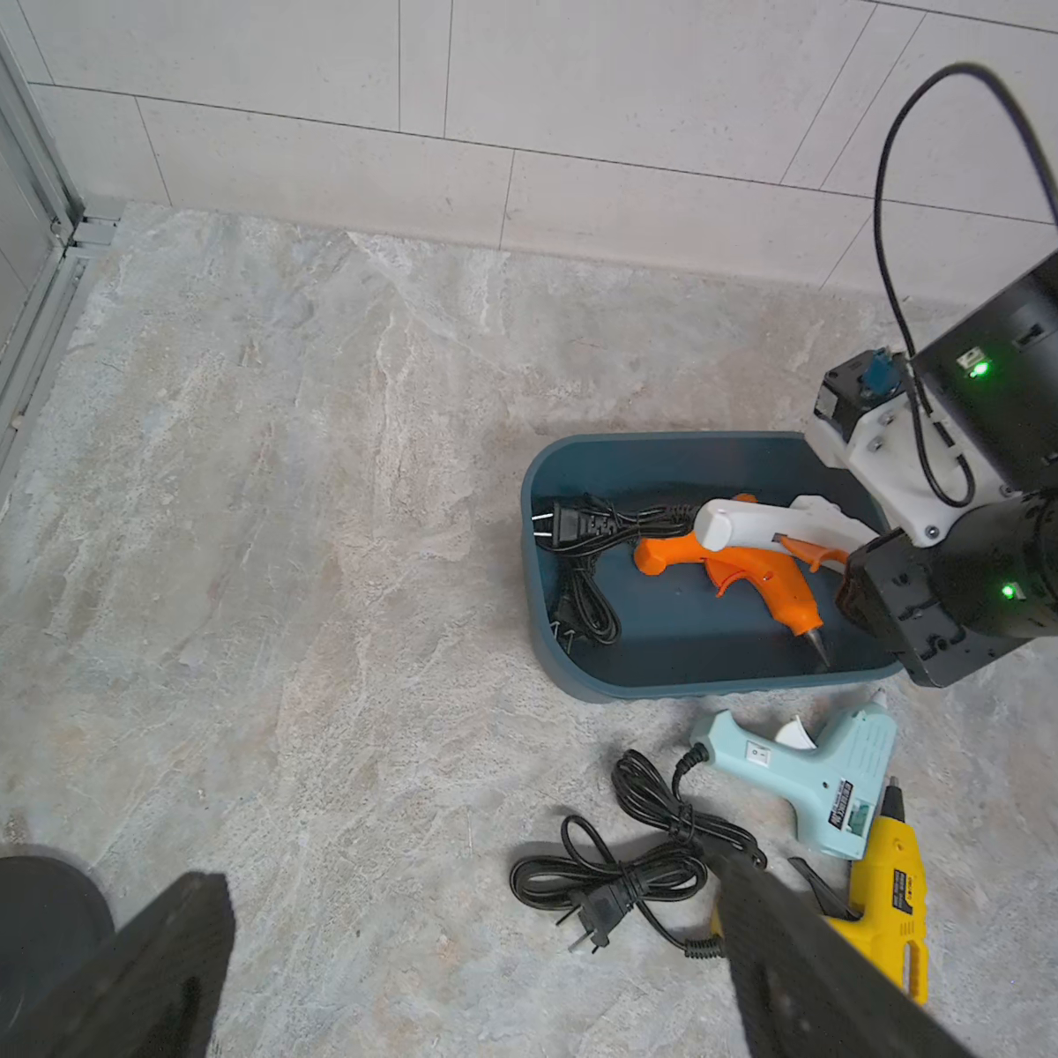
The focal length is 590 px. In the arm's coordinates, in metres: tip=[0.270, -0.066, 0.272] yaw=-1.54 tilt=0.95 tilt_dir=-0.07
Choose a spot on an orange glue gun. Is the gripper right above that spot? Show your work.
Orange glue gun: pixel (771, 570)
Spot straight below the gripper: (418, 882)
Error right in the image ≈ 0.232 m
Error up in the image ≈ 0.175 m
Image right, in the arm's axes = (cos(yaw), sin(yaw)) = (cos(-1.54), sin(-1.54)) = (0.031, -1.000)
Image up, in the arm's axes = (-sin(yaw), cos(yaw)) = (1.000, 0.031)
Move = error right × image right + error up × image up = 0.232 × (0.031, -1.000) + 0.175 × (1.000, 0.031) = (0.182, -0.227) m
New position = tip + move = (0.270, -0.066) + (0.182, -0.227) = (0.452, -0.293) m
Distance to move = √(0.182² + (-0.227)²) = 0.291 m
Lined up (within 0.02 m)? 0.291 ≥ 0.02, so no
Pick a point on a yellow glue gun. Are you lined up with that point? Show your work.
Yellow glue gun: pixel (877, 920)
Spot straight below the gripper: (418, 882)
Error right in the image ≈ 0.254 m
Error up in the image ≈ -0.019 m
Image right, in the arm's axes = (cos(yaw), sin(yaw)) = (cos(-1.54), sin(-1.54)) = (0.031, -1.000)
Image up, in the arm's axes = (-sin(yaw), cos(yaw)) = (1.000, 0.031)
Move = error right × image right + error up × image up = 0.254 × (0.031, -1.000) + (-0.019) × (1.000, 0.031) = (-0.011, -0.255) m
New position = tip + move = (0.270, -0.066) + (-0.011, -0.255) = (0.259, -0.321) m
Distance to move = √((-0.011)² + (-0.255)²) = 0.255 m
Lined up (within 0.02 m)? 0.255 ≥ 0.02, so no
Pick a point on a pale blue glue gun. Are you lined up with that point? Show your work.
Pale blue glue gun: pixel (830, 777)
Spot straight below the gripper: (418, 882)
Error right in the image ≈ 0.243 m
Error up in the image ≈ 0.051 m
Image right, in the arm's axes = (cos(yaw), sin(yaw)) = (cos(-1.54), sin(-1.54)) = (0.031, -1.000)
Image up, in the arm's axes = (-sin(yaw), cos(yaw)) = (1.000, 0.031)
Move = error right × image right + error up × image up = 0.243 × (0.031, -1.000) + 0.051 × (1.000, 0.031) = (0.059, -0.241) m
New position = tip + move = (0.270, -0.066) + (0.059, -0.241) = (0.329, -0.307) m
Distance to move = √(0.059² + (-0.241)²) = 0.248 m
Lined up (within 0.02 m)? 0.248 ≥ 0.02, so no
